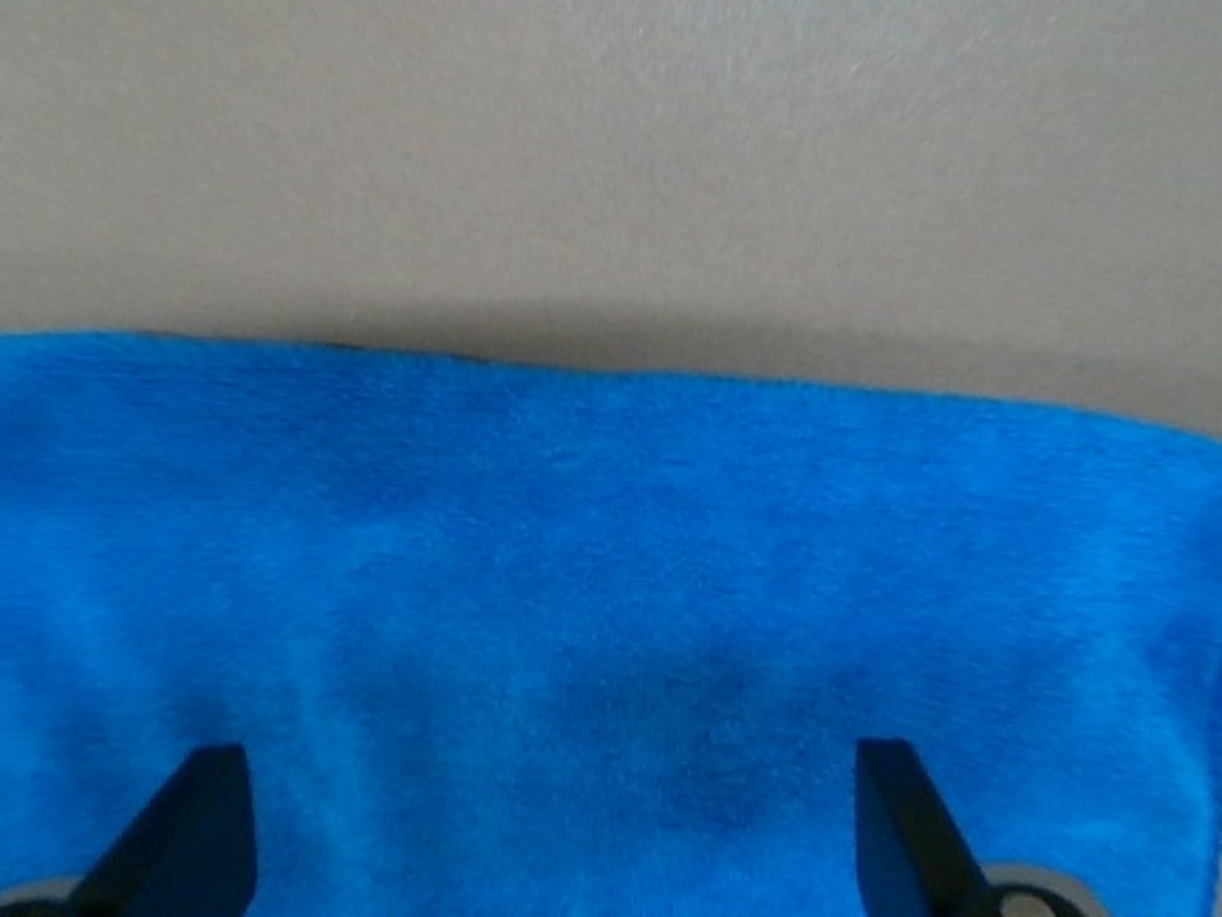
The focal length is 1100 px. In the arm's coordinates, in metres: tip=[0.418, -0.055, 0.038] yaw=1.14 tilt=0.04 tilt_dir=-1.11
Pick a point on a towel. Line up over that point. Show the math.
Towel: pixel (547, 638)
Spot straight below the gripper: (569, 672)
Error right in the picture ≈ -0.004 m
Error up in the picture ≈ 0.006 m
Picture right, in the arm's axes = (cos(yaw), sin(yaw)) = (cos(1.14), sin(1.14)) = (0.418, 0.909)
Picture up, in the arm's axes = (-sin(yaw), cos(yaw)) = (-0.909, 0.418)
Move = error right × picture right + error up × picture up = -0.004 × (0.418, 0.909) + 0.006 × (-0.909, 0.418) = (-0.007, -0.001) m
Goal = tip + move = (0.418, -0.055) + (-0.007, -0.001) = (0.411, -0.056) m
Distance to move = √((-0.007)² + (-0.001)²) = 0.007 m
Lined up before the move (within 0.02 m)? 0.007 < 0.02, so yes
